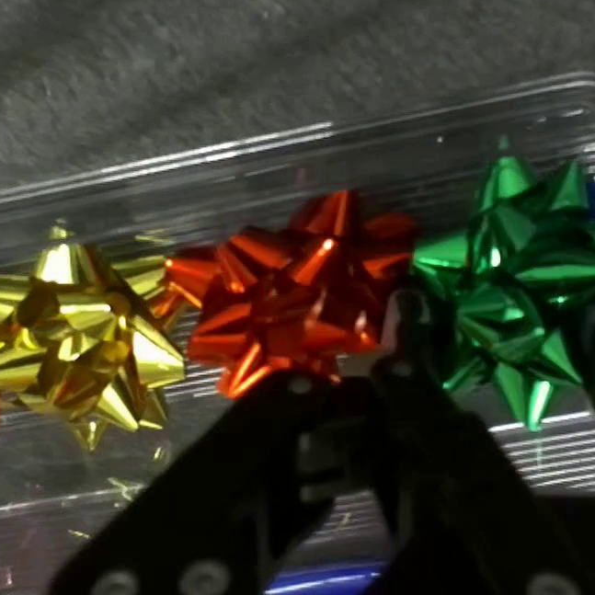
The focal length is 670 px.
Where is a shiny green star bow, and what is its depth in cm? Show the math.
Pixel: (514, 274)
Edges: (473, 385), (546, 179)
Size in pixels = √((546 - 473)² + (385 - 179)²) = 219 px
Physical size ≈ 5.1 cm
Depth = focal length × physical size / size in pixels = 670 × 5.1 / 219 = 15.6 cm
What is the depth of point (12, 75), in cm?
16.7
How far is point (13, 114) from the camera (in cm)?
17.2
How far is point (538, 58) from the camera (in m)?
0.168
